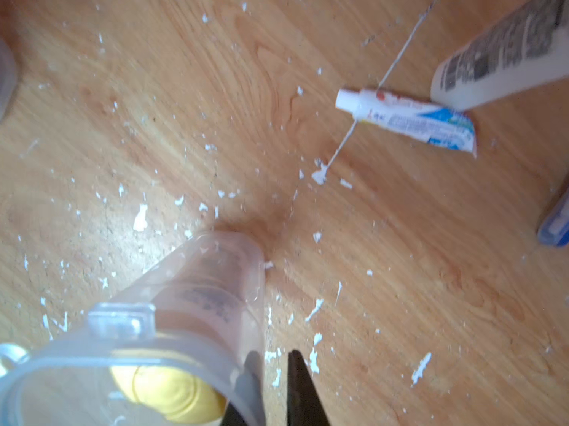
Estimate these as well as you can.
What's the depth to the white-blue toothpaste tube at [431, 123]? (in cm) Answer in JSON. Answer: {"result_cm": 17.2}
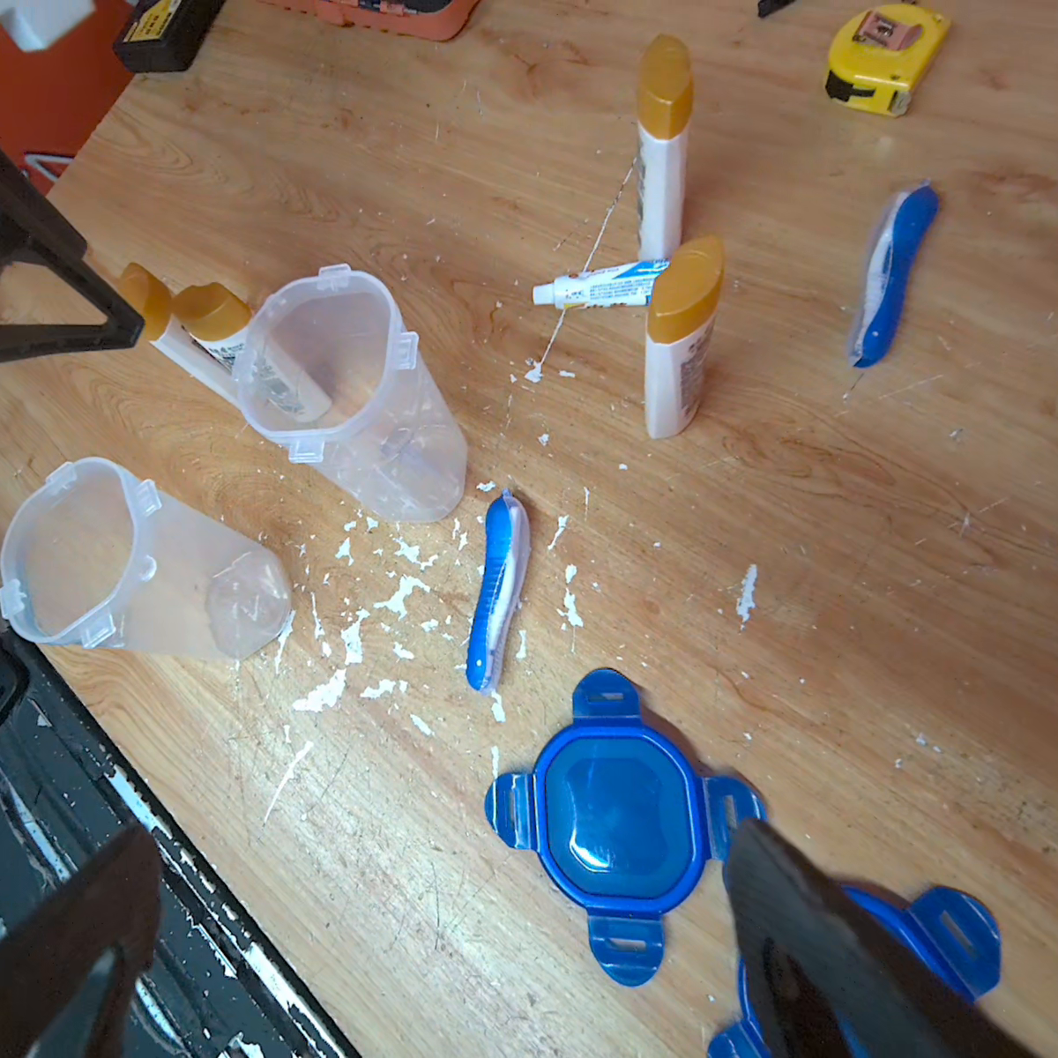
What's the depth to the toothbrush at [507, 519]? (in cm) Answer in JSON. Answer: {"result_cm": 34.4}
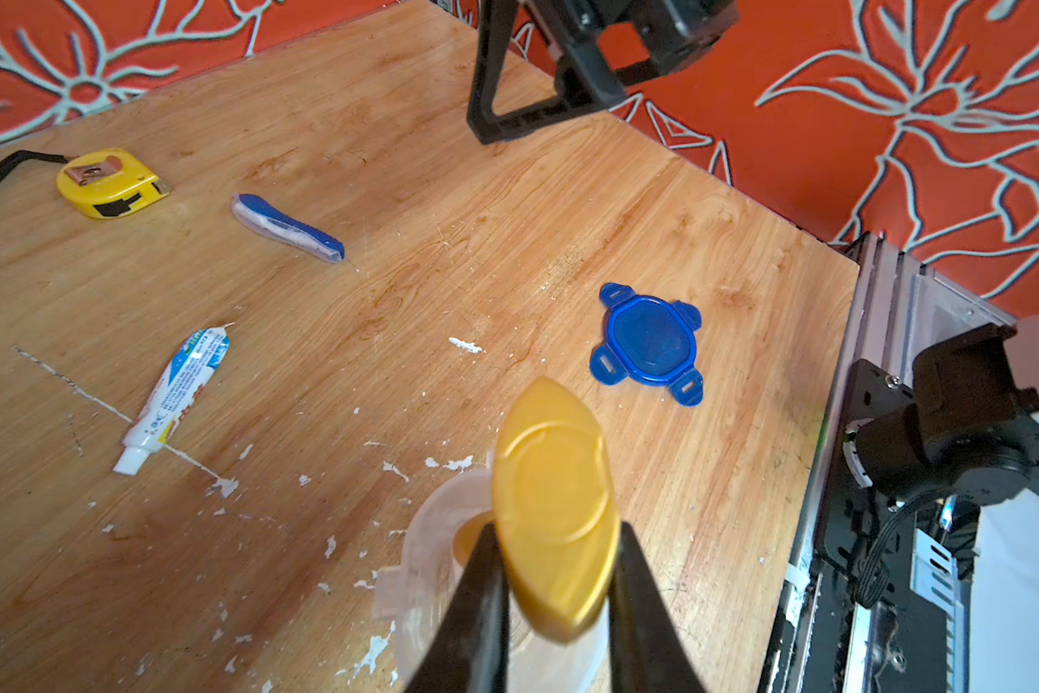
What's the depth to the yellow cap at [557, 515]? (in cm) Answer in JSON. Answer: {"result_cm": 8.5}
